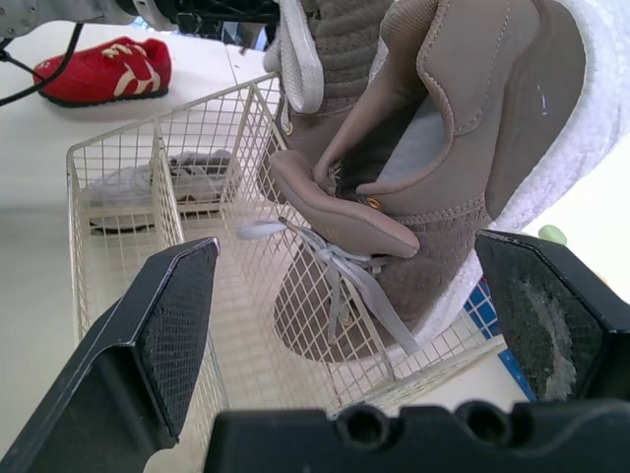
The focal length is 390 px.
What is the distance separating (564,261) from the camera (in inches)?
2.91

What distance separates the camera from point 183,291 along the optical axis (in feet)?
0.26

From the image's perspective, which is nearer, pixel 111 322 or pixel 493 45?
pixel 111 322

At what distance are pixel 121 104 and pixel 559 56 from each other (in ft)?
1.72

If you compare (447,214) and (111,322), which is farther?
(447,214)

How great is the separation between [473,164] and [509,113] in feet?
0.06

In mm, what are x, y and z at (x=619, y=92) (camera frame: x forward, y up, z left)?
(127, 48, -103)

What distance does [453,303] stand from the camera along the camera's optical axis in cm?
17.9

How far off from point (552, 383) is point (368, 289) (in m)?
0.11

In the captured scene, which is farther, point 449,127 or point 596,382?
point 449,127

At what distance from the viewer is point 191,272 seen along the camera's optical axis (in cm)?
8.3

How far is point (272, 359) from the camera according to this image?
1.193 feet

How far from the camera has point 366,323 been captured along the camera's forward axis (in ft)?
0.62

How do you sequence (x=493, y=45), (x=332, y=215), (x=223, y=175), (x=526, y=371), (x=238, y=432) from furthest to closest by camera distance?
(x=223, y=175), (x=332, y=215), (x=493, y=45), (x=526, y=371), (x=238, y=432)

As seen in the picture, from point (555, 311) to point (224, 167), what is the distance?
354mm

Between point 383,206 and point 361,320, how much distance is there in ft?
0.22

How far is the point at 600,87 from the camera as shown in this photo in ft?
0.41

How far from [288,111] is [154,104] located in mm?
382

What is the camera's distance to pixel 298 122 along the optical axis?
229 millimetres

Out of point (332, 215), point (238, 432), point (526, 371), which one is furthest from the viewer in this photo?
point (332, 215)

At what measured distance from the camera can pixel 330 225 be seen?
0.17m

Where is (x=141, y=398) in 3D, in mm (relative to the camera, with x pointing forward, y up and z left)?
(64, -27, 29)

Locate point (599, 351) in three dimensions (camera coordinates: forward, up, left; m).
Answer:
(0.061, -0.019, -0.046)
